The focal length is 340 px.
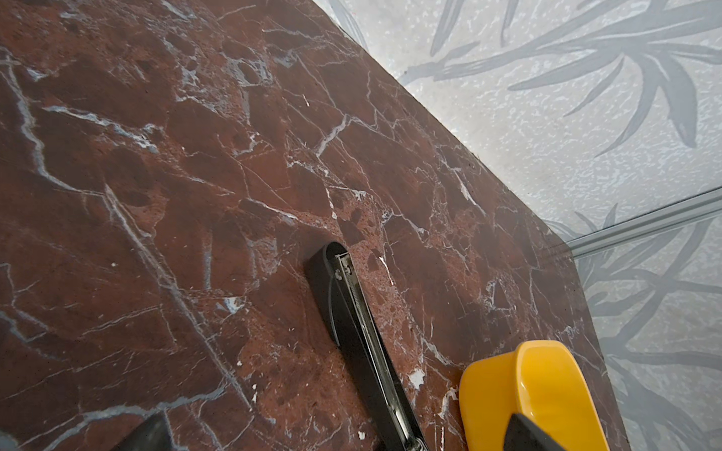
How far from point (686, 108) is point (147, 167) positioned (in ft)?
2.456

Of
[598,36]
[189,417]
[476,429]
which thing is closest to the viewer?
[189,417]

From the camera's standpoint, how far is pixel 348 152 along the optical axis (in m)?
0.344

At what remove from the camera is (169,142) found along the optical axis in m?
0.211

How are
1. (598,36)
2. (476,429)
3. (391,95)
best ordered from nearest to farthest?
(476,429) < (391,95) < (598,36)

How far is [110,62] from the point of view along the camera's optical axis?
20.4 cm

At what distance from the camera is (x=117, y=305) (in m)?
0.158

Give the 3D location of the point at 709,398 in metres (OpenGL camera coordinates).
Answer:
(0.594, -0.278, -0.613)

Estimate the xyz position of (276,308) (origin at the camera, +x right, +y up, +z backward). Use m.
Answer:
(-0.057, -0.052, -0.220)

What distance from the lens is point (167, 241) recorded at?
0.614ft

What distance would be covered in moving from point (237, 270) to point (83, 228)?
3.27 inches

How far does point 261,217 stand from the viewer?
23.9 cm

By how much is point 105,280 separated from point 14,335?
39 millimetres

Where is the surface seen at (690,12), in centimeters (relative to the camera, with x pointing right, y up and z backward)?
(40.9, 24.7, -46.8)

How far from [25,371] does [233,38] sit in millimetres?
263

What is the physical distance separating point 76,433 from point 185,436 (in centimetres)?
4.5

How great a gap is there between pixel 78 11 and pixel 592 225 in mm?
931

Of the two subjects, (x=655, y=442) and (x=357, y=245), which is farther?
(x=655, y=442)

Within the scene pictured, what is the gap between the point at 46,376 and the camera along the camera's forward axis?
0.131m

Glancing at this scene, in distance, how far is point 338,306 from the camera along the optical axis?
0.763 ft

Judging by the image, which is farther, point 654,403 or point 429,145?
point 654,403

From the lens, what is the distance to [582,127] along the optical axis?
60.1cm

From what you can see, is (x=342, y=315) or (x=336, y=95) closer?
(x=342, y=315)
